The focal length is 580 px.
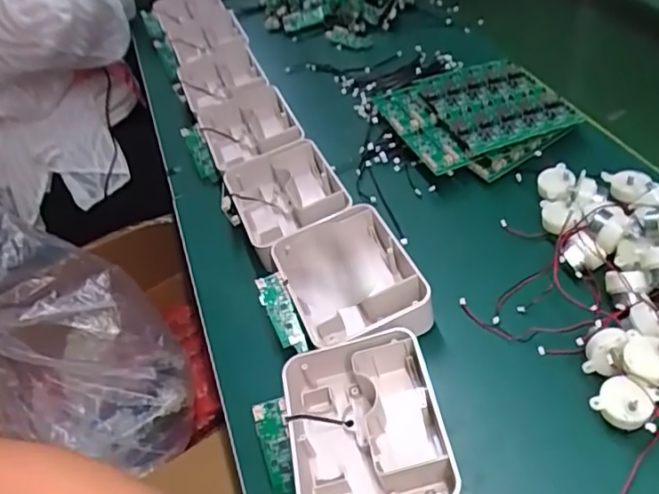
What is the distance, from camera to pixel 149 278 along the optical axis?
40.66 inches

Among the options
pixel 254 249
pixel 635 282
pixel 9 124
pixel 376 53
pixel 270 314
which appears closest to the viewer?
pixel 635 282

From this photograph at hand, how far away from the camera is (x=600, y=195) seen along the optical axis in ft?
1.580

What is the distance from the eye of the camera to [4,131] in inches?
35.98

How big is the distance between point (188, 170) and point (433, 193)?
0.954 feet

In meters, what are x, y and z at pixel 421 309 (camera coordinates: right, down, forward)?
(0.073, 0.050, 0.456)

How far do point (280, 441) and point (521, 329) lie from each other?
0.198 metres

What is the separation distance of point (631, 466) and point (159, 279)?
2.782 ft

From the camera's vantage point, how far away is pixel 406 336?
0.407m

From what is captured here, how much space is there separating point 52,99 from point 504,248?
77.4 centimetres

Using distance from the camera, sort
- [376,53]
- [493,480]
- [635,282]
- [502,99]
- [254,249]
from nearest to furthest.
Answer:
[493,480] < [635,282] < [254,249] < [502,99] < [376,53]

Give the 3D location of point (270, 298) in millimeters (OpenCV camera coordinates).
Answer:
(-47, 42, 473)

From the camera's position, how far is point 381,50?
0.747m

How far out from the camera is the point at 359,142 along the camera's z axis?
25.76 inches

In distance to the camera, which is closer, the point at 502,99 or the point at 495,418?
the point at 495,418

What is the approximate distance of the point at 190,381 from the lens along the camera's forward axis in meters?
0.982

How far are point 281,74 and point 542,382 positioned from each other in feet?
1.839

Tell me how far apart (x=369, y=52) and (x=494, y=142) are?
0.284 meters

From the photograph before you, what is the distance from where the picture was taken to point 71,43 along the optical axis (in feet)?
2.906

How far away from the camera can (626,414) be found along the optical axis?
0.351 m

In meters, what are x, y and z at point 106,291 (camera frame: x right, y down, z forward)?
(-0.324, 0.066, 0.861)

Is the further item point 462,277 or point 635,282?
point 462,277

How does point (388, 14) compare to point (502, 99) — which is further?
point (388, 14)
